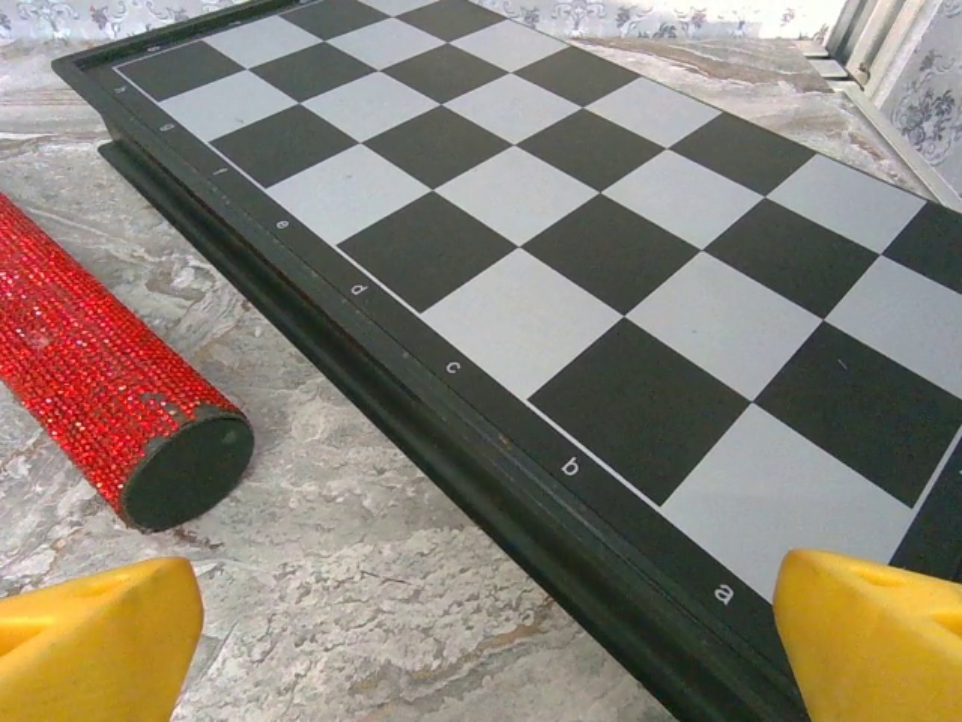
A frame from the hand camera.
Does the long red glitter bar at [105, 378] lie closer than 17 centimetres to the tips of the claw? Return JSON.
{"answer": true}

